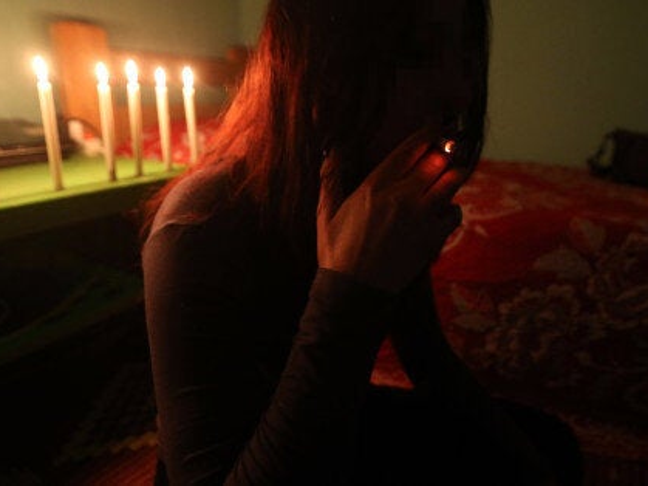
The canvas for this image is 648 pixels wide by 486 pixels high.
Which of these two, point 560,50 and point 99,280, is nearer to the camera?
point 99,280

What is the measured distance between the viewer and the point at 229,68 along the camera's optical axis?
2.42 metres

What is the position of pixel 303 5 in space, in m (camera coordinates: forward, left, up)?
(0.54, 0.02, 0.26)

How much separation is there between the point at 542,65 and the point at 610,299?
158 centimetres

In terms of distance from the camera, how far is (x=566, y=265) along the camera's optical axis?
1.21 metres

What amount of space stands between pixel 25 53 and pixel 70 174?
0.74 metres

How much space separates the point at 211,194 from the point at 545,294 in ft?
3.24

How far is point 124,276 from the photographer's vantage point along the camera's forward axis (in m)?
1.28

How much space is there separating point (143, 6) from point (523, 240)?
1736mm

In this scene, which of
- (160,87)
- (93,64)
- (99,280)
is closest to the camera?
(160,87)

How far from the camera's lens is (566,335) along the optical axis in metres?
1.22

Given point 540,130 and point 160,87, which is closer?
point 160,87

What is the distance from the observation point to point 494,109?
8.15ft

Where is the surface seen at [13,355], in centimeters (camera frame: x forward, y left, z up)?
(99, 60, -22)

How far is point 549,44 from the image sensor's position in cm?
228

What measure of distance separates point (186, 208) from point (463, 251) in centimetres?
95

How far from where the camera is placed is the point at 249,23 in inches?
108

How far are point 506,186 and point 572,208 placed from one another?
11.4 inches

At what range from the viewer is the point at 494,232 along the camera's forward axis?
1.30 m

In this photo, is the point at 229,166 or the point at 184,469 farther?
the point at 229,166

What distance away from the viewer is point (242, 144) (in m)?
0.63

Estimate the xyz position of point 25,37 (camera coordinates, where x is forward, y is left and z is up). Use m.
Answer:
(1.58, 0.92, 0.64)

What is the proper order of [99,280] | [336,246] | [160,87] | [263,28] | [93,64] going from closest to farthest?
1. [336,246]
2. [263,28]
3. [160,87]
4. [99,280]
5. [93,64]
